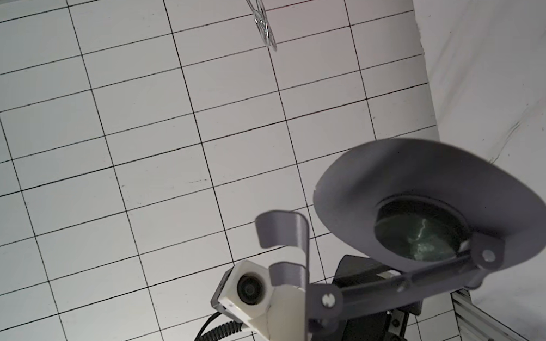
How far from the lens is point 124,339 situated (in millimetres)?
720

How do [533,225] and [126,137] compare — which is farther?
[126,137]

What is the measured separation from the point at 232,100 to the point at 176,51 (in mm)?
136

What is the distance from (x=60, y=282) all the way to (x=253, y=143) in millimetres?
444

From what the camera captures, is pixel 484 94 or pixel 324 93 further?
pixel 324 93

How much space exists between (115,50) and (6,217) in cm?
35.7

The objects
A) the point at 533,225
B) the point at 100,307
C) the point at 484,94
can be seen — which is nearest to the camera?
the point at 533,225

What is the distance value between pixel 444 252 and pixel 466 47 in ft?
1.586

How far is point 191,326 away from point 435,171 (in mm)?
693

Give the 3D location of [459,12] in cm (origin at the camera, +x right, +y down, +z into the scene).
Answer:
(27.3, -21.2, 53.0)

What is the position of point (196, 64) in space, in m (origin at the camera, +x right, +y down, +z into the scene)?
(-0.143, -0.187, 0.745)

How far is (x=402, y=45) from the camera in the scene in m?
0.746

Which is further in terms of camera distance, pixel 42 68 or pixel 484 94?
pixel 42 68

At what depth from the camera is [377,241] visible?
0.548 feet

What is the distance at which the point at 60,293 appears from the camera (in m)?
0.723

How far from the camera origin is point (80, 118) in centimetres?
73.9

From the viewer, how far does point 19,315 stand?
0.720 metres

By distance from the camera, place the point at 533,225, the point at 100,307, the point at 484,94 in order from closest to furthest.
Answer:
the point at 533,225 < the point at 484,94 < the point at 100,307

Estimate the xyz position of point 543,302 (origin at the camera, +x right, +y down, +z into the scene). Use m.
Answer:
(0.378, 0.172, 0.465)

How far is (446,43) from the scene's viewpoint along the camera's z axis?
0.580 metres

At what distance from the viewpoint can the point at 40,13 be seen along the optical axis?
2.453 ft

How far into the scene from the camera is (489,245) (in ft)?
0.448

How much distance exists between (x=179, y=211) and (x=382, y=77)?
0.477 metres
